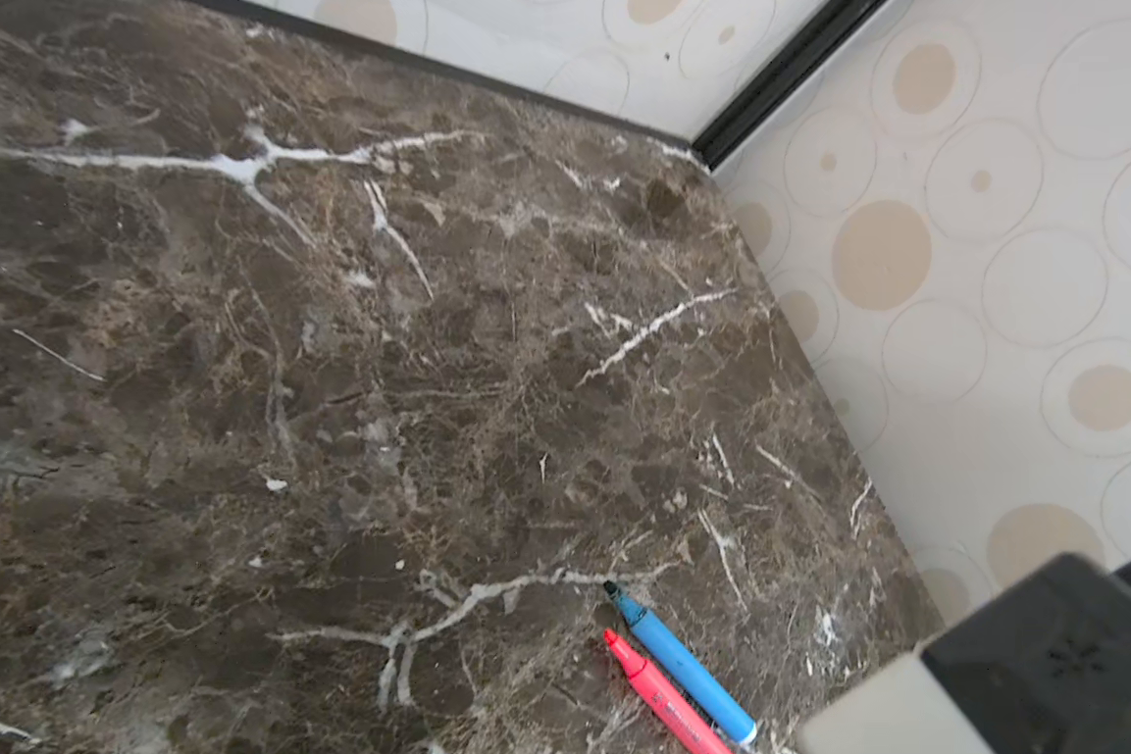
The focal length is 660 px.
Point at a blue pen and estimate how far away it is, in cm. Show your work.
Location: (666, 648)
Edges: (605, 582), (751, 740)
Apparent size = √((751 − 605)² + (740 − 582)²) = 215 px
Physical size ≈ 12.1 cm
Distance from the camera = focal length × physical size / apparent size = 660 × 12.1 / 215 = 37.1 cm
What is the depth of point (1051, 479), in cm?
65.1
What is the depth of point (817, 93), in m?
0.71
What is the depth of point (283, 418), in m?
0.27
